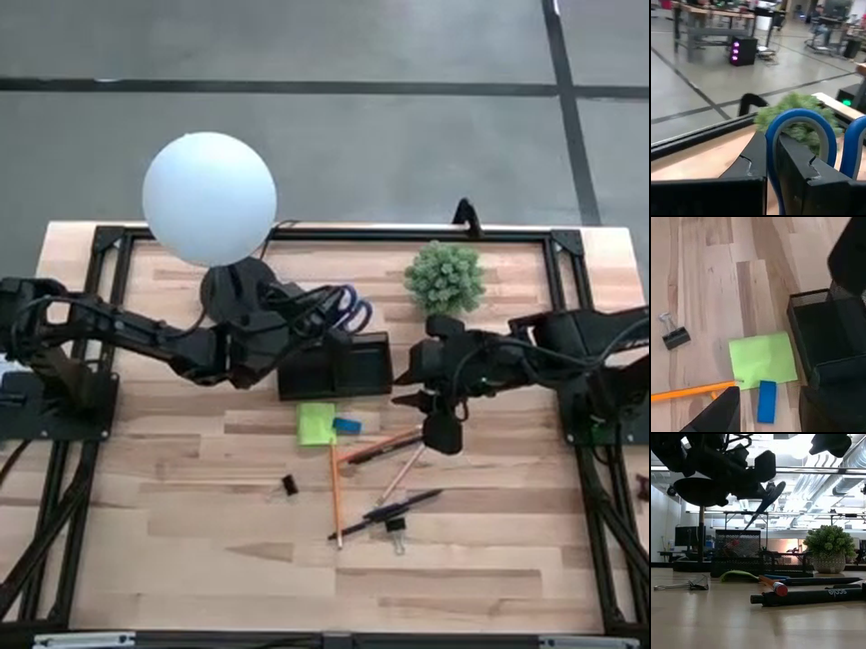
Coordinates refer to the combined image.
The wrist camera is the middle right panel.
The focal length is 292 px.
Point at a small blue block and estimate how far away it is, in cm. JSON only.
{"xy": [766, 402], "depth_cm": 33.6}
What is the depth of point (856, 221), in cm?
15.9
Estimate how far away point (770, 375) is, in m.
0.352
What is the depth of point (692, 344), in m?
0.382
